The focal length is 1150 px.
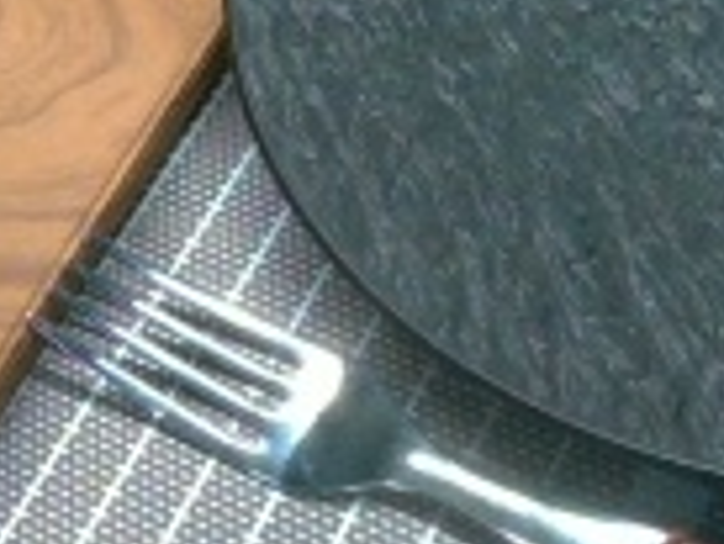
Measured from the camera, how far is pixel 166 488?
0.192 metres

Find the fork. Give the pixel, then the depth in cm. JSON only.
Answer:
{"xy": [340, 425], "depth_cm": 18.8}

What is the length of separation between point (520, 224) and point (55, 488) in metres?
0.089

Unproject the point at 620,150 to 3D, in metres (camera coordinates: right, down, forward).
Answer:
(0.042, -0.020, 0.186)

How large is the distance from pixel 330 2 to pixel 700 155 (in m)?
0.069

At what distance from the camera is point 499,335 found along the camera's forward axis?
0.554ft

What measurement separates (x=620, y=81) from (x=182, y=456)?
97 mm

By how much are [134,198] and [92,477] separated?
5.3cm

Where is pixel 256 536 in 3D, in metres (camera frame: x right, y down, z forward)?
(-0.017, 0.043, 0.186)

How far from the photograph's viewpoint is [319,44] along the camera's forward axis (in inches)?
7.83

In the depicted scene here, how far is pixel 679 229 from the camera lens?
6.99 inches

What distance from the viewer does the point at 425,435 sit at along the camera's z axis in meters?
0.186

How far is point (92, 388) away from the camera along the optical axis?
0.202m

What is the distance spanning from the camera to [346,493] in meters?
0.185

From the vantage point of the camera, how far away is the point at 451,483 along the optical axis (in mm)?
181

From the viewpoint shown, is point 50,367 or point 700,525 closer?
point 700,525

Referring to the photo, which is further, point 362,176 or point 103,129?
point 103,129

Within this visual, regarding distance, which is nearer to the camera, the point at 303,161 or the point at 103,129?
the point at 303,161
